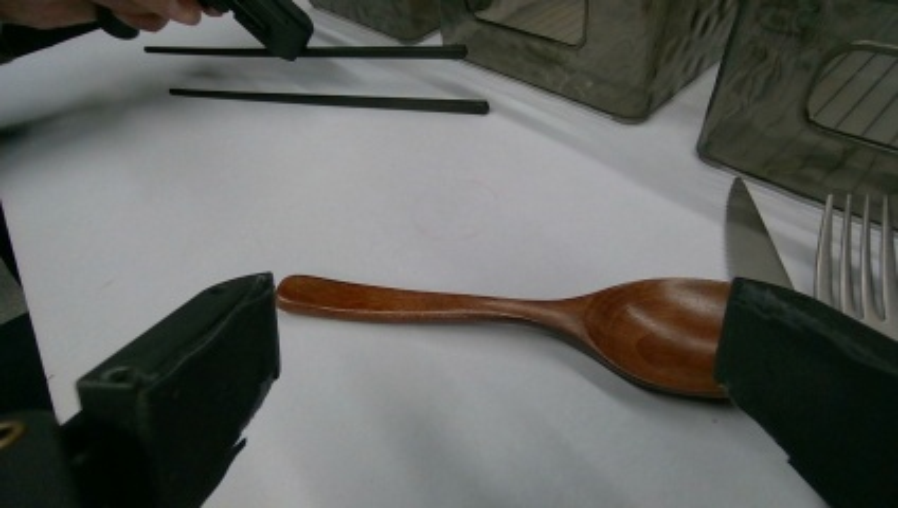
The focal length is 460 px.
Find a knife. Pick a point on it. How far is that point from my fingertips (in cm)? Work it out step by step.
Where the fingertips would meet: pixel (485, 280), depth: about 11.2 cm
Knife: pixel (752, 259), depth: about 16.6 cm
Ahead = object depth - fingertip depth = 16.6 - 11.2 = 5.4 cm
Right of the fingertips: about 10.2 cm
Down from the fingertips: about -0.5 cm
Straight-line distance = sqrt(ahead^2 + right^2 + down^2) = sqrt(5.4^2 + 10.2^2 + (-0.5)^2) = 11.6 cm
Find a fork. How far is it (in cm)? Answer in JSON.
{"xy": [877, 312], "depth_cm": 14.6}
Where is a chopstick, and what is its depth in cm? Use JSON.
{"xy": [460, 106], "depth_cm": 25.9}
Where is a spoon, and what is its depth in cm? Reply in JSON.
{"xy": [647, 322], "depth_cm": 14.2}
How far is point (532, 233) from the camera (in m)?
0.192
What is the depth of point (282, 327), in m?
0.180
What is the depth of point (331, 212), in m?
0.221
